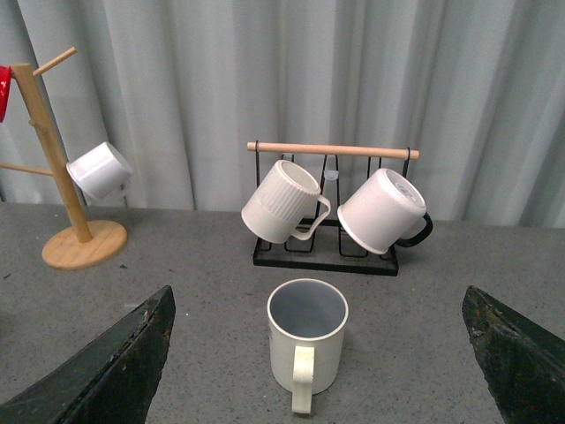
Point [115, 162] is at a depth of 52.8 cm.
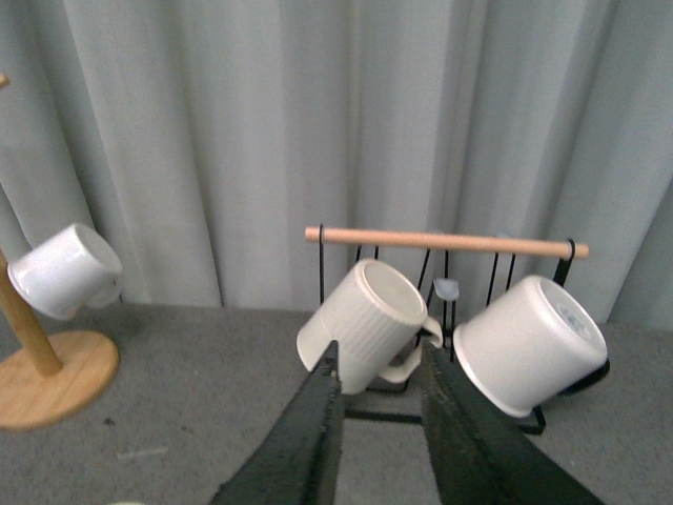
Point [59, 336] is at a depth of 50.1 cm.
